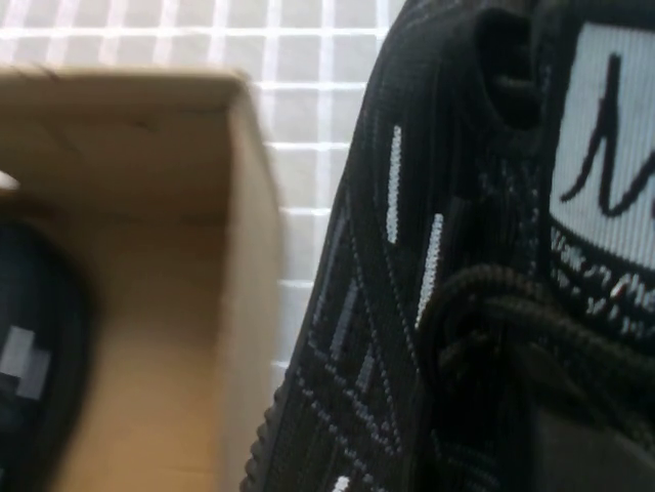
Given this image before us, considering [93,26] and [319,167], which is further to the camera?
[93,26]

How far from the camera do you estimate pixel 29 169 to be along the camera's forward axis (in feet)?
1.092

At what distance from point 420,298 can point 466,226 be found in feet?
0.054

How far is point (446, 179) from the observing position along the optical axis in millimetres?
121

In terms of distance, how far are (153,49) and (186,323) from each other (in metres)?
0.213

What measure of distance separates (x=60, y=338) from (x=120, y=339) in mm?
38

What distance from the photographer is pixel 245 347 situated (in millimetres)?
245

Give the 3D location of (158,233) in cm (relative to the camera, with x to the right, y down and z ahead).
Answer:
(-10.0, -1.6, 37.5)

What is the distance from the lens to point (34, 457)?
0.293 meters

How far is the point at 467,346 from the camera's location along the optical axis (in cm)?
11.3

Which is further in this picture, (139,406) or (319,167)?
(319,167)

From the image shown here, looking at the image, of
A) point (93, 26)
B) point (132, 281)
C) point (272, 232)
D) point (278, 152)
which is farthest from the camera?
point (93, 26)

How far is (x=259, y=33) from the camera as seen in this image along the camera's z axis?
445mm

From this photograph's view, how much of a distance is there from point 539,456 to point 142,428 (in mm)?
292

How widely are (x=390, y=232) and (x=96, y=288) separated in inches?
10.87

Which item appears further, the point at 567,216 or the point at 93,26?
the point at 93,26

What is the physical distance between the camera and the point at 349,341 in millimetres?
135

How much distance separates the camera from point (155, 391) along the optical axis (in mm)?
337

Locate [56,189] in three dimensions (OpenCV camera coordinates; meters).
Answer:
(-0.150, -0.040, 0.350)

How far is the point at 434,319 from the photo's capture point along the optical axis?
0.117 metres

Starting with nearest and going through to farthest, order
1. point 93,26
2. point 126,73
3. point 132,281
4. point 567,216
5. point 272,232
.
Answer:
point 567,216
point 126,73
point 272,232
point 132,281
point 93,26

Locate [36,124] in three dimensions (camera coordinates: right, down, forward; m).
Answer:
(-0.134, -0.063, 0.291)
